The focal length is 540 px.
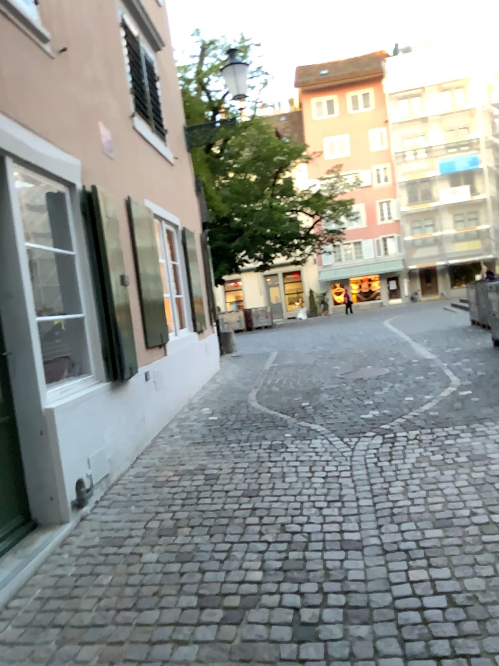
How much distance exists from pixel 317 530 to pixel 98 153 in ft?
11.6

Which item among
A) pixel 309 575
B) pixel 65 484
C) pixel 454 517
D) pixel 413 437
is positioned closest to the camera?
pixel 309 575

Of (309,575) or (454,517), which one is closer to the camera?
(309,575)

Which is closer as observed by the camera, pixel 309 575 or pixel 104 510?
pixel 309 575

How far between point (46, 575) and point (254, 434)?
2484 mm

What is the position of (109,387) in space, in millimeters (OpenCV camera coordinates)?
(-1085, 483, 4234)

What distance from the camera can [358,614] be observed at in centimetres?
221

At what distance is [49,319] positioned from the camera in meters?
4.00

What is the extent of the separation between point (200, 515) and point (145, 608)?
94cm

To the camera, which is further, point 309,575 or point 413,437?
point 413,437

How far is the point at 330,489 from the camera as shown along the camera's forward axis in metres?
3.52

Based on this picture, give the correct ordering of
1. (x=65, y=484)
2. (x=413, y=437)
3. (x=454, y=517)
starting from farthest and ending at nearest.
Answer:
(x=413, y=437)
(x=65, y=484)
(x=454, y=517)

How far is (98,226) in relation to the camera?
13.8 feet

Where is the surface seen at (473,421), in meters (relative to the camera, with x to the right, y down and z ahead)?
(1.88, 0.80, 4.53)

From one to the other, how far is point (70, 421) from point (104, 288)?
118 centimetres

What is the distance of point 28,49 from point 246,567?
3298 millimetres

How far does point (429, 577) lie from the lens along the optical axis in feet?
7.81

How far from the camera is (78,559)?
2.89 metres

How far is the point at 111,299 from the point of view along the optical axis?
4336 mm

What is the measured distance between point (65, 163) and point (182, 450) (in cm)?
249

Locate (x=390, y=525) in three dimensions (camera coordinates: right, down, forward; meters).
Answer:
(0.76, 1.07, 2.91)

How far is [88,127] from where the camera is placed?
4.50 meters

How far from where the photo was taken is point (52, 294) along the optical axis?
13.0 ft
